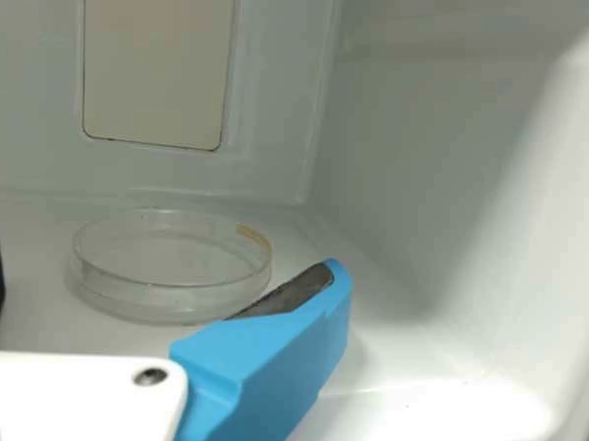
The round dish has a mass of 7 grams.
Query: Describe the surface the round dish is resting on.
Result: It rests on a smooth, pale floor inside a white, box-like enclosure.
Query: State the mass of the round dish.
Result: The round dish has a mass of 7 grams.
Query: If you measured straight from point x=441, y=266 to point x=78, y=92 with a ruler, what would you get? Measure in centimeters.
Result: 25.5 cm
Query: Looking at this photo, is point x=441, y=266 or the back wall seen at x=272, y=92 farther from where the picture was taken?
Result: the back wall seen at x=272, y=92
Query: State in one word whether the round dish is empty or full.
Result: Empty
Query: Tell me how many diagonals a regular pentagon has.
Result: A regular pentagon has five diagonals.
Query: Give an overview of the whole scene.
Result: A clear, shallow round dish sits in a pale enclosure, near a wall with a beige rectangular panel. A blue gripper finger with a dark pad and a white part reaches in from the bottom of the view. Bright light falls on the lower right of the enclosure.
